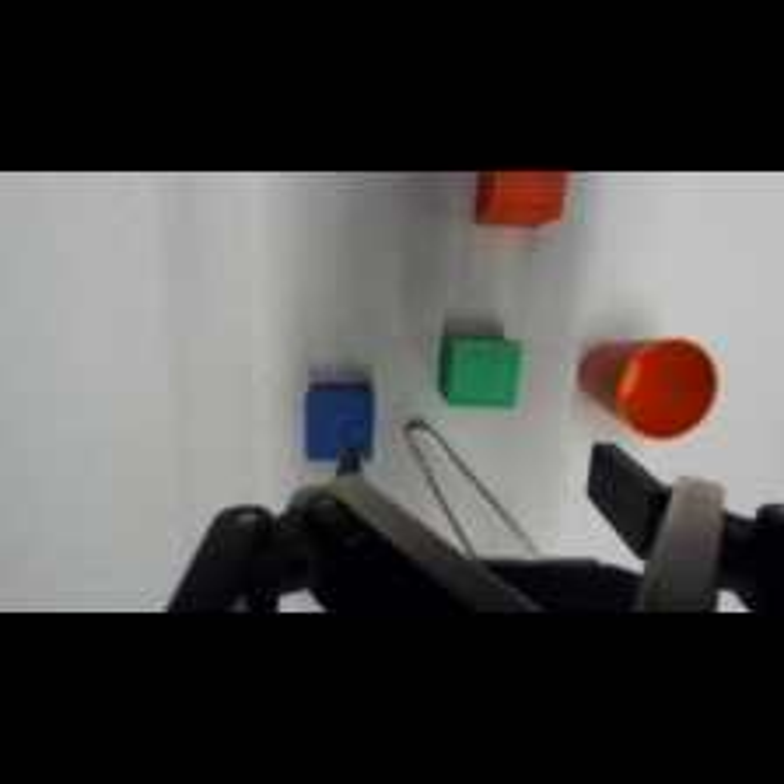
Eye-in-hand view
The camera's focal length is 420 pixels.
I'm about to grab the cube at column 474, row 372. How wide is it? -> About 6.2 centimeters.
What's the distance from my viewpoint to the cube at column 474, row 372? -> Close to 34.0 centimeters.
